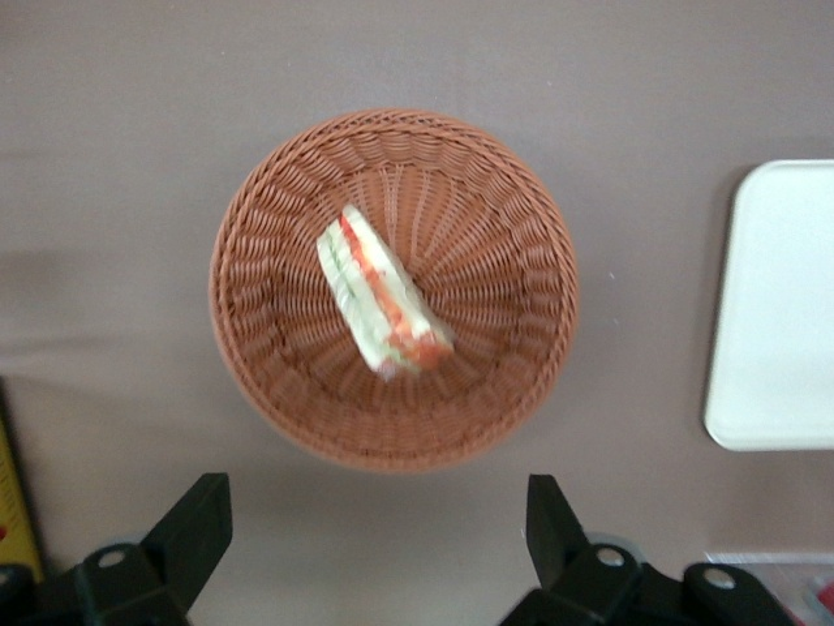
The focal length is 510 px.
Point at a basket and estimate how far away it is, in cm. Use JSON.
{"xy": [275, 378], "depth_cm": 44.0}
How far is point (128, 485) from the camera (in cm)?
50.3
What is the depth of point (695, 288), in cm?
45.5
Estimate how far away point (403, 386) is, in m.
0.465
